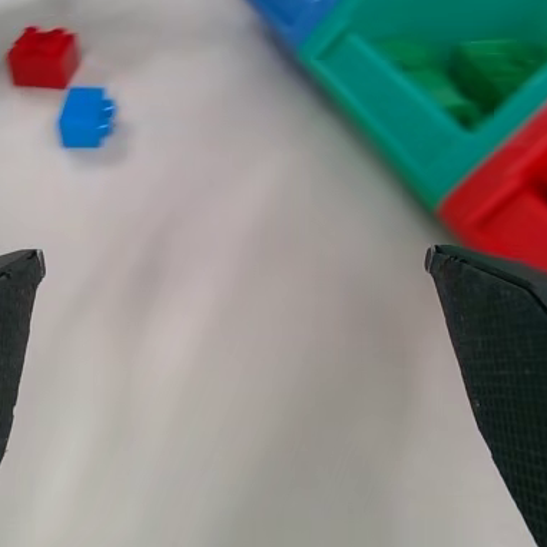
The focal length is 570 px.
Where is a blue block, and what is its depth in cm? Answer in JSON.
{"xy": [86, 116], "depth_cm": 26.5}
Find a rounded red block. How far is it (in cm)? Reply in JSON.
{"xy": [42, 59], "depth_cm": 29.4}
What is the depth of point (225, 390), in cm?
18.9
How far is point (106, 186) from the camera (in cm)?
26.1
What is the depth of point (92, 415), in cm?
18.4
